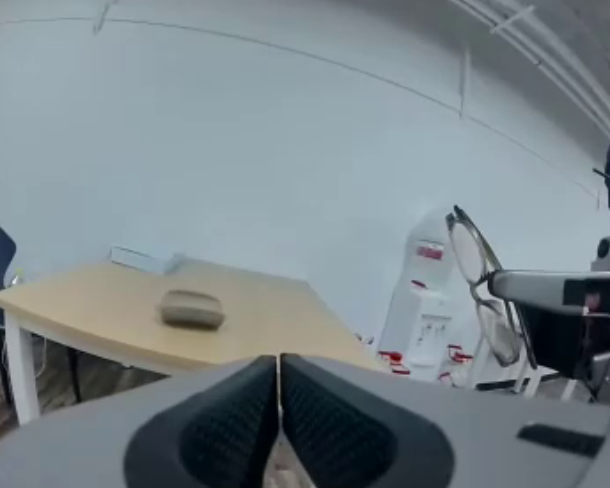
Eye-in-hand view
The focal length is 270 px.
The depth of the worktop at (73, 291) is 58 cm.
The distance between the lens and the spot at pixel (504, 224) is 190 cm.
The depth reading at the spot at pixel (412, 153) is 165 cm.
